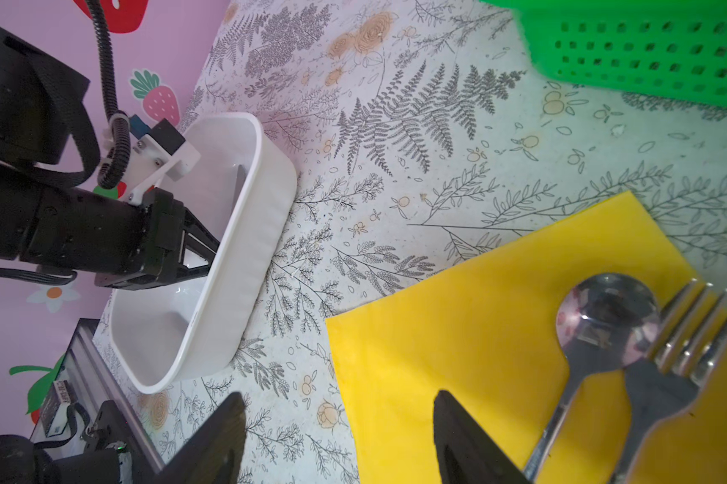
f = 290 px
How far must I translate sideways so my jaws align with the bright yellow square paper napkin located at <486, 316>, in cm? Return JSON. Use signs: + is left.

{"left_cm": -9.0}

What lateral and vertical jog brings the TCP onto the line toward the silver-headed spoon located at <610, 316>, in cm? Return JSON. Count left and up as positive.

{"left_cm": -12.4, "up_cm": 0.4}

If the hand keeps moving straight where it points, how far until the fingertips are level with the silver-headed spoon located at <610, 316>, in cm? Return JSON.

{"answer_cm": 3.8}

